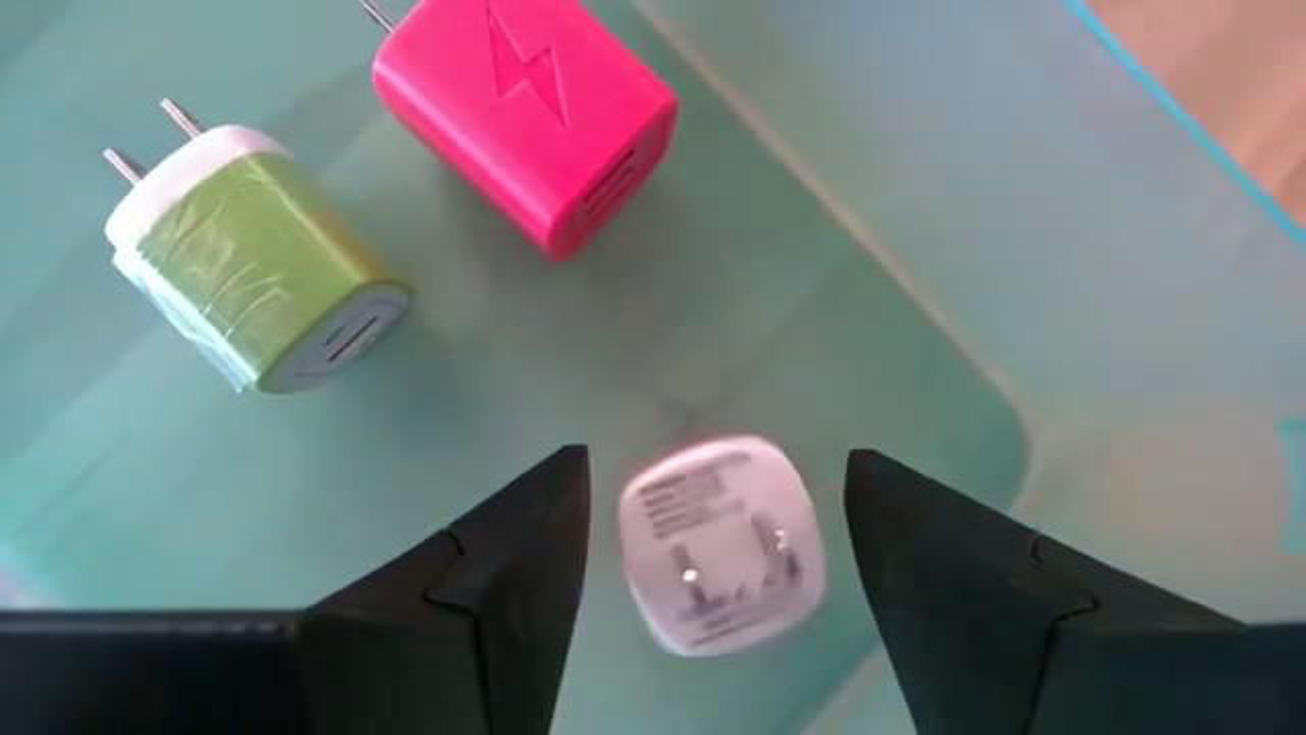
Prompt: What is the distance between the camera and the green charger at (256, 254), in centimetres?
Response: 10.8 centimetres

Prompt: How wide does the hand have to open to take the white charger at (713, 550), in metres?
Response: 0.032 metres

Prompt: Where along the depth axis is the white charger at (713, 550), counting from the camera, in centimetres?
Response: 10.4 centimetres

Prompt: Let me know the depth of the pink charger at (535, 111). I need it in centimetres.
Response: 10.9 centimetres

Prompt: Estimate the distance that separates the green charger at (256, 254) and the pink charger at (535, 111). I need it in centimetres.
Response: 5.2 centimetres

